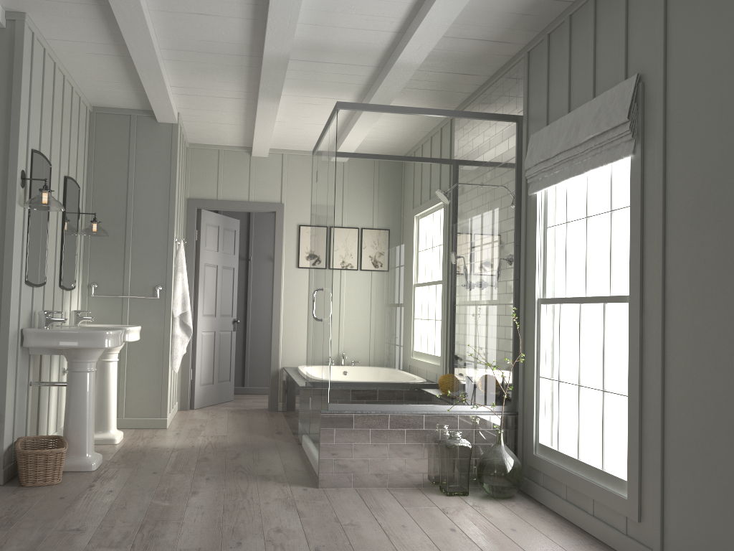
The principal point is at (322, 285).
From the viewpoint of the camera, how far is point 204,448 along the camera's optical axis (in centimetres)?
480

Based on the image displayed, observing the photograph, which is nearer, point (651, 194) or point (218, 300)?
point (651, 194)

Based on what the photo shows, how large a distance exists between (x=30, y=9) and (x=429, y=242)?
9.05ft

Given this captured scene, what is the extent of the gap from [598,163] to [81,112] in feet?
13.1

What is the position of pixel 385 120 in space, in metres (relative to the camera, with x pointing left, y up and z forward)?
(-0.40, 1.03, 3.97)

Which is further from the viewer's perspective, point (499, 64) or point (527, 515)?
point (499, 64)

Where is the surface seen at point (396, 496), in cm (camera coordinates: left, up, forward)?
(-43, -122, 368)

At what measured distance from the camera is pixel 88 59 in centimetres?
446

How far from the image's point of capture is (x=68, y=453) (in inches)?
159

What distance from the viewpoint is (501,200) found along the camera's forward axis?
406cm

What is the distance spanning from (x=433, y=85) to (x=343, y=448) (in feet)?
9.02

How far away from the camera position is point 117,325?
523cm

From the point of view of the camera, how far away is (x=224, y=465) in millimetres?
4290

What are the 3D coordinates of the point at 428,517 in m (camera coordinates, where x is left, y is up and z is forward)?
(-0.55, -1.21, 3.31)

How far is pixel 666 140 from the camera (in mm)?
2688

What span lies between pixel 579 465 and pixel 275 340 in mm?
3877

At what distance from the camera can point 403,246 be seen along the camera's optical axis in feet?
13.0

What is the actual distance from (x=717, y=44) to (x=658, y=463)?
168 centimetres

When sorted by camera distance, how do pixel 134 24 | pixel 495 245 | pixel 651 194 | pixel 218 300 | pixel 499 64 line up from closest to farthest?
1. pixel 651 194
2. pixel 134 24
3. pixel 495 245
4. pixel 499 64
5. pixel 218 300

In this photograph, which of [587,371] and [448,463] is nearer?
[587,371]

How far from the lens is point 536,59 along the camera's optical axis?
3899 millimetres

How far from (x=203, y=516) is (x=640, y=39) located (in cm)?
310

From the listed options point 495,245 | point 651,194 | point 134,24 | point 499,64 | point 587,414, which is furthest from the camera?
point 499,64
